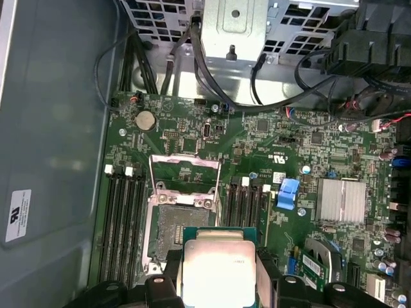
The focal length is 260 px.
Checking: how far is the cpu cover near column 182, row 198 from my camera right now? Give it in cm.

25.8

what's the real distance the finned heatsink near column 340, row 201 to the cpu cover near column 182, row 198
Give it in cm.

15.7

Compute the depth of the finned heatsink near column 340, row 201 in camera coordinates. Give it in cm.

25.1

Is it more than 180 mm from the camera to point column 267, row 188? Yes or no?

yes

